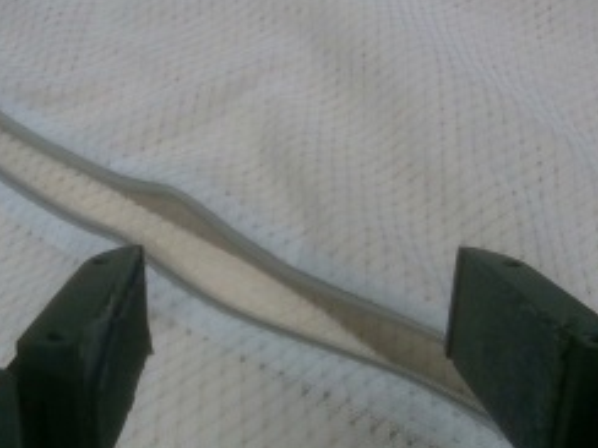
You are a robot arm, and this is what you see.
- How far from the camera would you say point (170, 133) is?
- 22.1 centimetres.
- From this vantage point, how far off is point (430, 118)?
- 23.0 centimetres.
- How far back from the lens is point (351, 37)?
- 25.4 centimetres.
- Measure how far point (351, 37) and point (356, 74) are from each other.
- 2.3 centimetres.
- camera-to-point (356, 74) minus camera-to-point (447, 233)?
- 4.3 centimetres.
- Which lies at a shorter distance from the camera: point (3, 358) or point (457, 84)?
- Point (3, 358).
